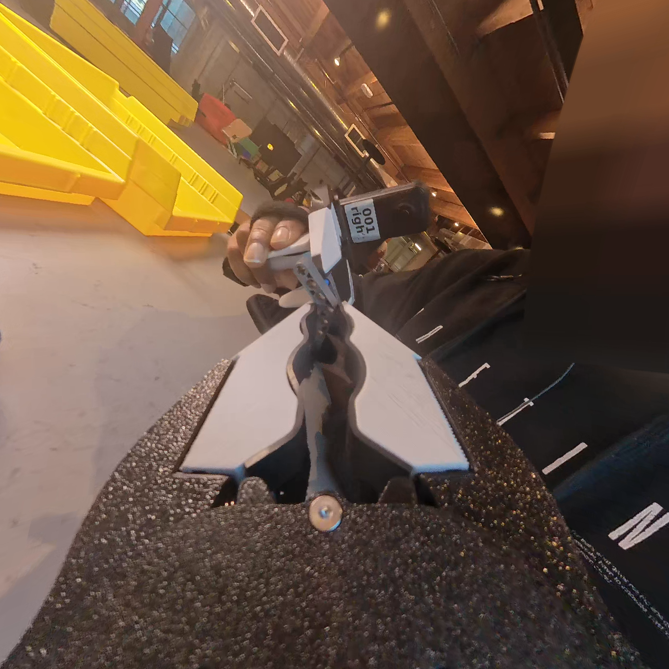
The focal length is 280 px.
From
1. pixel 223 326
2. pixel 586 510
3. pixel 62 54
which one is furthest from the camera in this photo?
pixel 62 54

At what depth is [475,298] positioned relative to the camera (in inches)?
13.34

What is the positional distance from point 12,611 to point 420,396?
171mm

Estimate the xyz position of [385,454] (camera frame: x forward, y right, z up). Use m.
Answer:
(0.067, 0.012, -0.028)

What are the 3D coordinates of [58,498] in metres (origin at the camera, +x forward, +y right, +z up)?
(0.137, -0.135, -0.080)

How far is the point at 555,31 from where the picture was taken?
218.3cm

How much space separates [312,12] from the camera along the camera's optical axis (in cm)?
400.3

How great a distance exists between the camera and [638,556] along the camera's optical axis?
15.8 centimetres

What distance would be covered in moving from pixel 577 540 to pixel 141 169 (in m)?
0.534

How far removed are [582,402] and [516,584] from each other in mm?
236

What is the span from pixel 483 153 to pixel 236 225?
14.115ft

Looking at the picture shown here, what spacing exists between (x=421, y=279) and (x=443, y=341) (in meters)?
0.132

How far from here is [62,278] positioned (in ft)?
0.769

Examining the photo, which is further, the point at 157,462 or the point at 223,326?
the point at 223,326

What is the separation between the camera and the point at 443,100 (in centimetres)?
336.2

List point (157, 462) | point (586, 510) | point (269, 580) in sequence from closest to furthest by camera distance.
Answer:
point (269, 580) → point (157, 462) → point (586, 510)

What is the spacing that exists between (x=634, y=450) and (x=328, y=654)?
246 mm

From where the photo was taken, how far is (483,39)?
2.904m

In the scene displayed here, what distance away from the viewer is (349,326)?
0.117 meters

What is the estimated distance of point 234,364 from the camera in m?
0.093

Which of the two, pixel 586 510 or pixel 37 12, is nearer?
pixel 586 510

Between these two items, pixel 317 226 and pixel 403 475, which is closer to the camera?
pixel 403 475

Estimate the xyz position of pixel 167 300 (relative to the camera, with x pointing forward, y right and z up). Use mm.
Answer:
(313, -186, 38)
